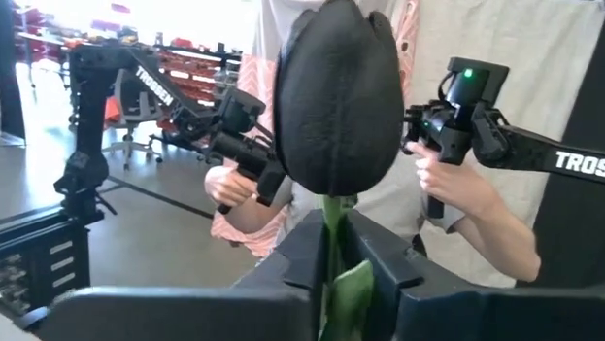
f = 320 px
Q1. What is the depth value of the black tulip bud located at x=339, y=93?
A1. 8.5 cm.

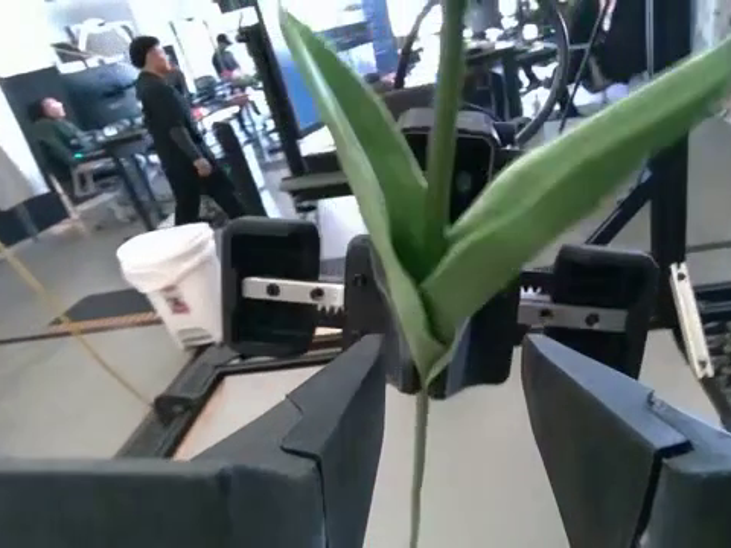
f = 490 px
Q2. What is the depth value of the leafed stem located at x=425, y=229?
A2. 9.9 cm.

